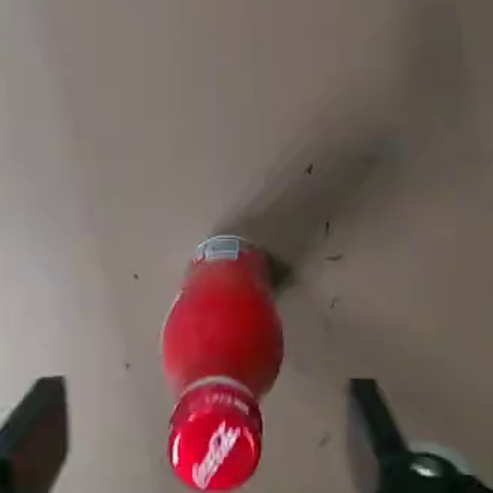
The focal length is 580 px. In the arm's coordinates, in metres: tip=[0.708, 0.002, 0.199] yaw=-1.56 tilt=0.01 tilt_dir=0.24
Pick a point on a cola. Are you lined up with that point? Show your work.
Cola: at (221, 361)
Where the gripper would land: (222, 309)
Error right in the picture ~ 0.001 m
Error up in the picture ~ -0.011 m
Picture right, in the arm's axes = (cos(yaw), sin(yaw)) = (cos(-1.56), sin(-1.56)) = (0.011, -1.000)
Picture up, in the arm's axes = (-sin(yaw), cos(yaw)) = (1.000, 0.011)
Move = error right * picture right + error up * picture up = 0.001 * (0.011, -1.000) + (-0.011) * (1.000, 0.011) = (-0.011, -0.001) m
Target = tip + move = (0.708, 0.002) + (-0.011, -0.001) = (0.697, 0.001) m
Distance to move = sqrt((-0.011)**2 + (-0.001)**2) = 0.011 m
Lined up (within 0.02 m)? 0.011 < 0.02, so yes
